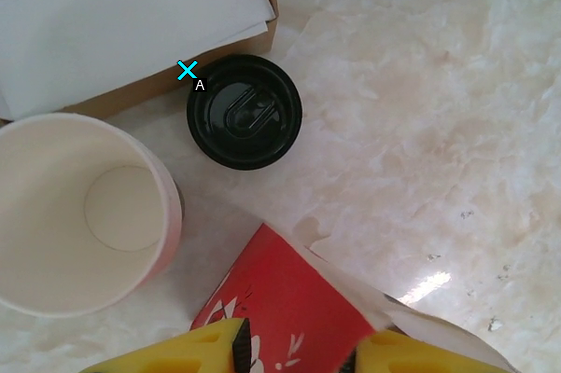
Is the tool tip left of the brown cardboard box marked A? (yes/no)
no
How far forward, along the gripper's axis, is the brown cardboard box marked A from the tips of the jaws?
~224 millimeters
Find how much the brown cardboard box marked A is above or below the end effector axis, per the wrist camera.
up 41 millimeters
